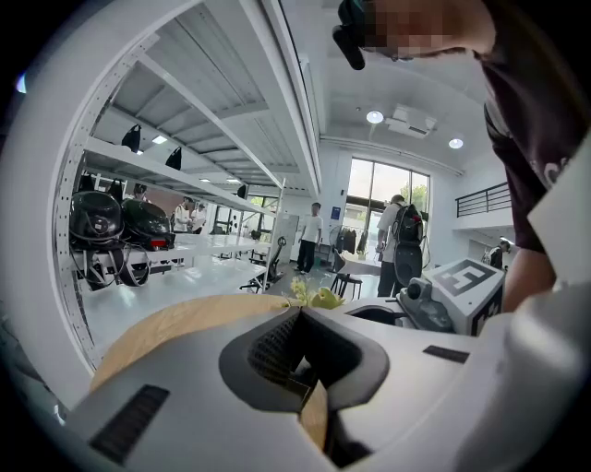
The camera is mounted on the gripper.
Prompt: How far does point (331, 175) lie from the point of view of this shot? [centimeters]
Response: 489.3 cm

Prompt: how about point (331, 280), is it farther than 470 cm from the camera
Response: No

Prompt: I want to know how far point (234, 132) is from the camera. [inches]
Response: 84.4 in

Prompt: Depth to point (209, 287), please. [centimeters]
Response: 110.1 cm

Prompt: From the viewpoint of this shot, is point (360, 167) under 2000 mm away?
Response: No

